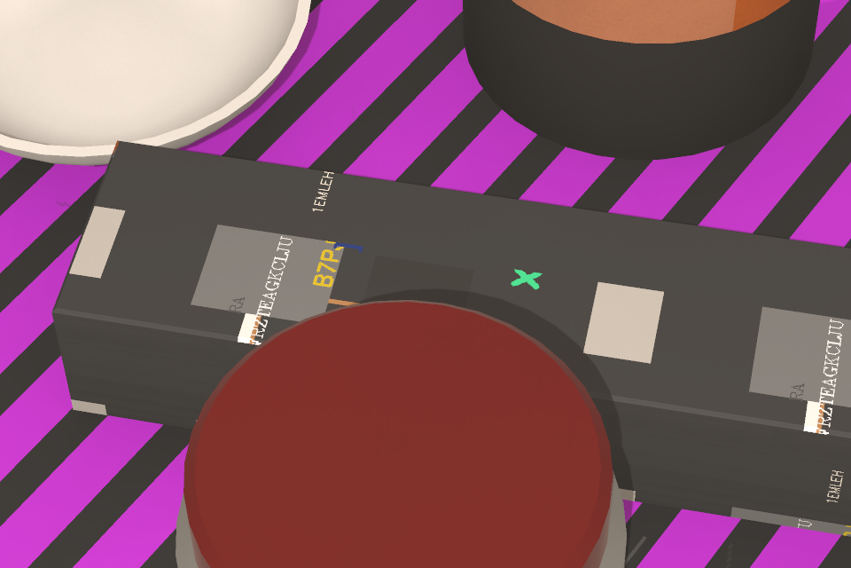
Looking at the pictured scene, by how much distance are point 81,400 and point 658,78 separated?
0.496 feet

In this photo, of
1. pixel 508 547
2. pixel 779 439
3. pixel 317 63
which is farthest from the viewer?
pixel 317 63

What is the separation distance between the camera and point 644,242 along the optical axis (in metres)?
0.532

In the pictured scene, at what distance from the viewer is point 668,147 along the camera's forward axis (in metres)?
0.592

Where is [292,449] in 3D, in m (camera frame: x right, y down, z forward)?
(-0.022, 0.027, 0.405)

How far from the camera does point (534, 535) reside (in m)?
0.394

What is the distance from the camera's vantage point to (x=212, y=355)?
0.524 m

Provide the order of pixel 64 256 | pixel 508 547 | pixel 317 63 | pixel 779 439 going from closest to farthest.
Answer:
pixel 508 547 < pixel 779 439 < pixel 64 256 < pixel 317 63

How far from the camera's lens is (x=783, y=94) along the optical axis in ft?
1.969

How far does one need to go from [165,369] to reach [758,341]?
0.414 ft

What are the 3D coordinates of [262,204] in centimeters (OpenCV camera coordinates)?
(-3.5, -1.7, 54.0)

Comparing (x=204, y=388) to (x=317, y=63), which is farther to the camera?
(x=317, y=63)

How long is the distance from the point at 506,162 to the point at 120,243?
10.7 centimetres

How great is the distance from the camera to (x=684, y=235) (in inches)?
20.97

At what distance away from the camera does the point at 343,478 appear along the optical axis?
15.81 inches

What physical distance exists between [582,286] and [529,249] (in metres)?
0.015

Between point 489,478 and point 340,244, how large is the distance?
0.462 feet

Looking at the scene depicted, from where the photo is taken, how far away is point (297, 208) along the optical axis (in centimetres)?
54.0

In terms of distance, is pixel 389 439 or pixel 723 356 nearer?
pixel 389 439

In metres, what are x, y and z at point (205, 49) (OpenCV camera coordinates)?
(-0.055, -0.058, 0.615)

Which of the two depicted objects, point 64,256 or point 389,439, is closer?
point 389,439

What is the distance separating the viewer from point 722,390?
507mm
